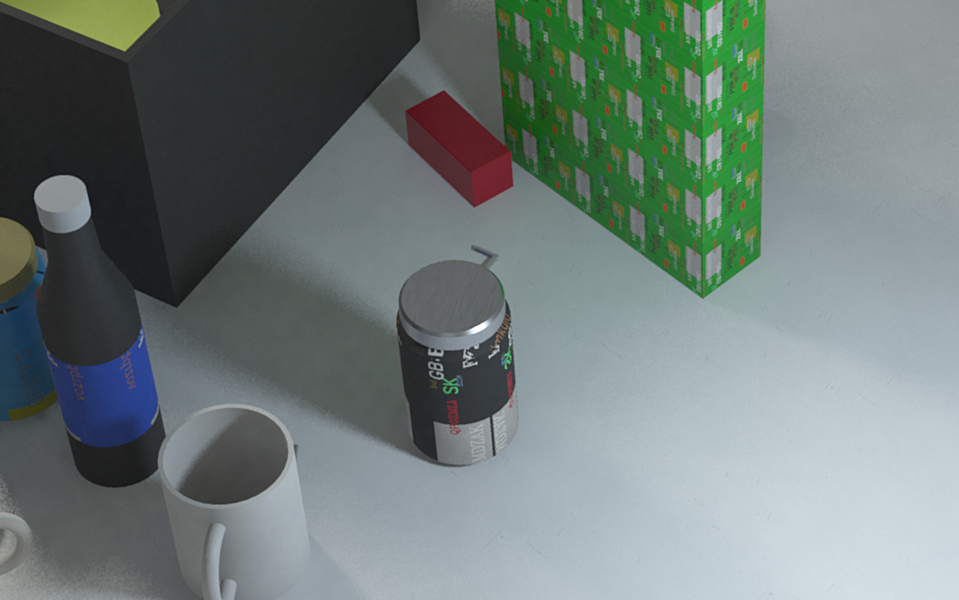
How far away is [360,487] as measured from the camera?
1.775 meters

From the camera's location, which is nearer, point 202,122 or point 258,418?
point 258,418

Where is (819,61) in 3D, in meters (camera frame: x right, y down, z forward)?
(0.241, -0.168, 2.014)

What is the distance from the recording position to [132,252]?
1871 millimetres

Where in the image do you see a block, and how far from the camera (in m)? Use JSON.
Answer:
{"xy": [459, 148], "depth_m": 1.926}

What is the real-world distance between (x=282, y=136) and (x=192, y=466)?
11.78 inches

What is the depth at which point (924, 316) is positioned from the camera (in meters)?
1.844

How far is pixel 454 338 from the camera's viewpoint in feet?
5.553

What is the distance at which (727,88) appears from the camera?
1747 millimetres

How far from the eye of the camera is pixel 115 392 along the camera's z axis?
1.723m

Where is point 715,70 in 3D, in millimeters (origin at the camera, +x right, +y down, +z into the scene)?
(143, -139, 1727)

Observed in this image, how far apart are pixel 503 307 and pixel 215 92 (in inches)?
10.26

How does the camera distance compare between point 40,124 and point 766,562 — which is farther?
point 40,124

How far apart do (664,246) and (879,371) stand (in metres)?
0.165

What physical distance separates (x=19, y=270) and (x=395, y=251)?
0.280m

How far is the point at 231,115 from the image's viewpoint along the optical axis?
185.9 cm

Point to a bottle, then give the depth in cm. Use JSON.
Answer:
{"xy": [95, 345], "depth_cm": 169.0}

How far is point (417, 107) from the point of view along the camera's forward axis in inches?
77.01
